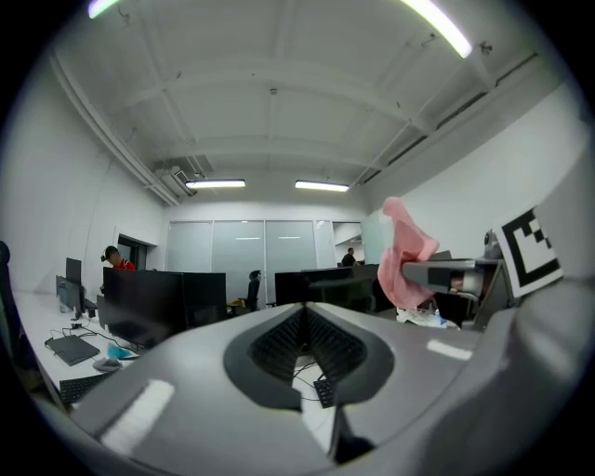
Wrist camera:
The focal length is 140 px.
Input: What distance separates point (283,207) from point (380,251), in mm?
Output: 2507 millimetres.
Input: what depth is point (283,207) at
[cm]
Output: 332.0 centimetres.
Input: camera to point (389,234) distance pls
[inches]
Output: 112.4 inches.
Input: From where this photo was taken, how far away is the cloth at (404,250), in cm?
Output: 16.4 centimetres.
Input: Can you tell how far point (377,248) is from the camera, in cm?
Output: 300.8 centimetres.
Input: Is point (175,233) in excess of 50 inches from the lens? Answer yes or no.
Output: Yes.
